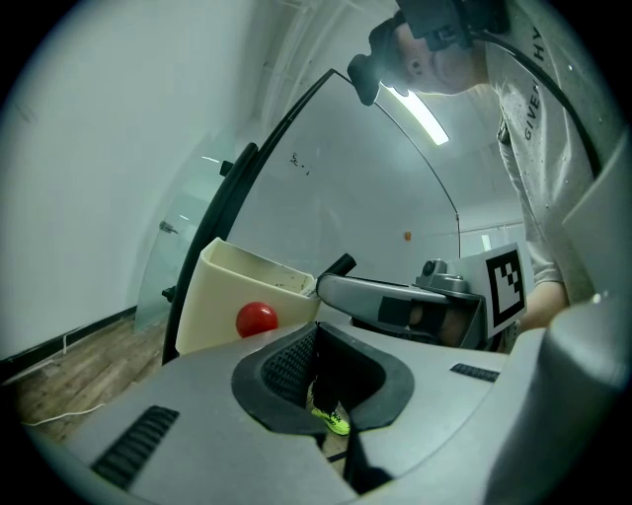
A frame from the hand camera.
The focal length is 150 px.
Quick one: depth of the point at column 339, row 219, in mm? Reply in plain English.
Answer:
The distance between the lens and the point at column 339, row 219 is 309mm.
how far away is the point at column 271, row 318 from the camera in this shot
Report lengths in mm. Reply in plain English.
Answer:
From the viewpoint of this photo, the point at column 271, row 318 is 107mm away.
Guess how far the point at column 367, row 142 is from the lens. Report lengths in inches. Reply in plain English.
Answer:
Seen from the camera, the point at column 367, row 142 lies at a depth of 15.5in.
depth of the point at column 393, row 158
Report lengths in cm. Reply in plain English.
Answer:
Seen from the camera, the point at column 393, row 158 lies at a depth of 46.2cm.
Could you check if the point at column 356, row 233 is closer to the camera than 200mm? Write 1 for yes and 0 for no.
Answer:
0
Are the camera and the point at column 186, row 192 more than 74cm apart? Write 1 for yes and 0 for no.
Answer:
1
